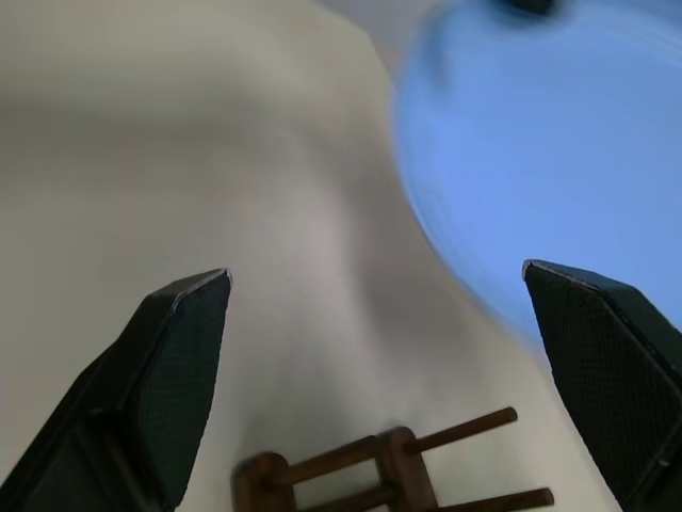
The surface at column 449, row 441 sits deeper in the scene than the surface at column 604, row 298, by 6.9 inches.
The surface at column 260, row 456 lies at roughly 8.6 inches from the camera.
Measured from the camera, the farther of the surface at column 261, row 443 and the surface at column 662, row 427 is the surface at column 261, row 443.
